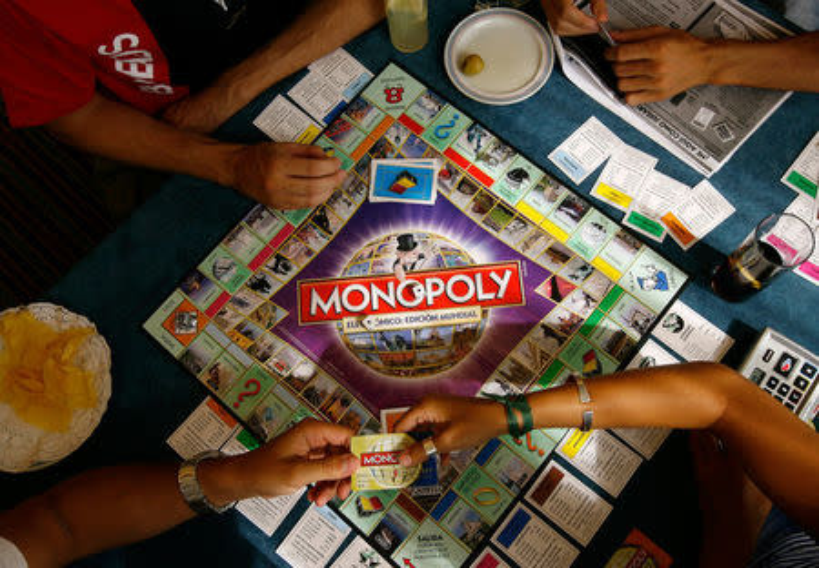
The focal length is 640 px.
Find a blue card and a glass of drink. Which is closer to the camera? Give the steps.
Blue card: at (403, 182), depth ≈ 87.9 cm
Glass of drink: at (763, 257), depth ≈ 77.6 cm
Comparison: 77.6 < 87.9
Closer to the camera: glass of drink
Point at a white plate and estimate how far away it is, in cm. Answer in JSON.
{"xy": [499, 55], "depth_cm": 91.0}
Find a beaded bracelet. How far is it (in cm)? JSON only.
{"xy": [515, 414], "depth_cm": 75.1}
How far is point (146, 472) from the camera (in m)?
0.79
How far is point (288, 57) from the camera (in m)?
0.92
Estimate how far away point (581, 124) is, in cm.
88.9
